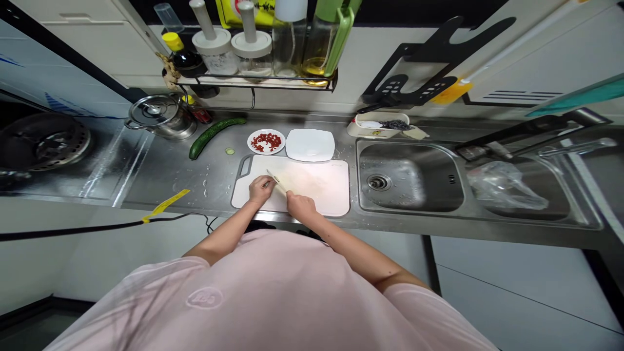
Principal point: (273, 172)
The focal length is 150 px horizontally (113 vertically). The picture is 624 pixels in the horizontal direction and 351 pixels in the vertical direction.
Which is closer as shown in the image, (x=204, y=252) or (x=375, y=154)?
(x=204, y=252)

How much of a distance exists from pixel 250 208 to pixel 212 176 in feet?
0.76

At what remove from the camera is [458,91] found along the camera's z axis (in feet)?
1.36

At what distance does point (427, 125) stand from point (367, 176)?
33.6cm

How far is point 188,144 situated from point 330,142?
568 millimetres

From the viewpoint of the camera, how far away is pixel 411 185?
728 mm

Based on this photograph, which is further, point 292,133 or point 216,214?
point 292,133

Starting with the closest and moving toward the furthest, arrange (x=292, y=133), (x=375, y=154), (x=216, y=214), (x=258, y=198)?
(x=258, y=198) < (x=216, y=214) < (x=292, y=133) < (x=375, y=154)

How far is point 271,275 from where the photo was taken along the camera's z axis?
0.687ft

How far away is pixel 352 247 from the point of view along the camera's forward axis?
1.054 feet

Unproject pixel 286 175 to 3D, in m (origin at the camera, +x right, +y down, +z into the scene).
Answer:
(0.046, 0.015, 0.561)

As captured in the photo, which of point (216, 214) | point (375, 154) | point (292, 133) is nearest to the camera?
point (216, 214)

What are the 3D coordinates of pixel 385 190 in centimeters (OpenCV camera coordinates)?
(53.1, 11.6, 73.8)

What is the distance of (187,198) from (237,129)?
0.40m

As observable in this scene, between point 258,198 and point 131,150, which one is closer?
point 258,198

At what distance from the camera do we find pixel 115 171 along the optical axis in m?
0.61

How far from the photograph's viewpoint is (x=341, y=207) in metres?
0.51

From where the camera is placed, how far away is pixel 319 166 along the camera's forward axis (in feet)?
1.83

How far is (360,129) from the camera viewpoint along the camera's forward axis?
56.9 cm

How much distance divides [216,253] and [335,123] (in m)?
0.67

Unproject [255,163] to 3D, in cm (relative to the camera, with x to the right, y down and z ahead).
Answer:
(-6.9, -4.3, 57.4)

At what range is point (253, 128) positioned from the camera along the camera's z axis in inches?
25.23

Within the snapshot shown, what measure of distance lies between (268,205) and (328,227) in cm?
22.7
